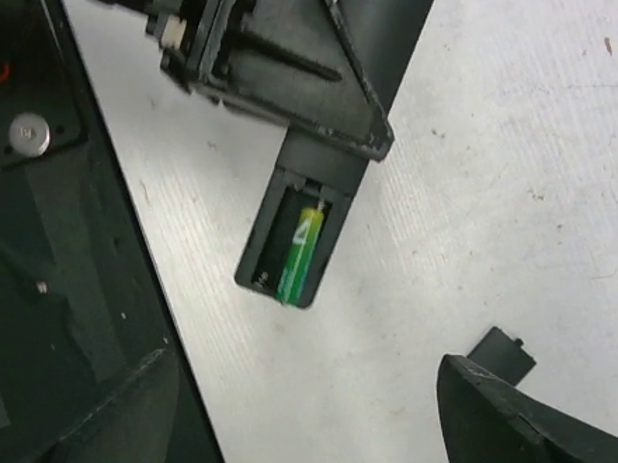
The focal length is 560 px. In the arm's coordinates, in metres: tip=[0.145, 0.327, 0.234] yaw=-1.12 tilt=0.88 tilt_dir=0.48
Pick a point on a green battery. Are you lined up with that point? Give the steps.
Green battery: at (305, 242)
Going straight down, the gripper lands at: (321, 327)
Offset right in the picture ≈ -0.005 m
Offset up in the picture ≈ 0.043 m
Picture right, in the arm's axes = (cos(yaw), sin(yaw)) = (cos(-1.12), sin(-1.12)) = (0.436, -0.900)
Picture up, in the arm's axes = (-sin(yaw), cos(yaw)) = (0.900, 0.436)
Move = offset right × picture right + offset up × picture up = -0.005 × (0.436, -0.900) + 0.043 × (0.900, 0.436) = (0.037, 0.023) m
Target = tip + move = (0.145, 0.327) + (0.037, 0.023) = (0.182, 0.350) m
Distance to move = √(0.037² + 0.023²) = 0.044 m
Lined up (within 0.02 m)? 0.044 ≥ 0.02, so no
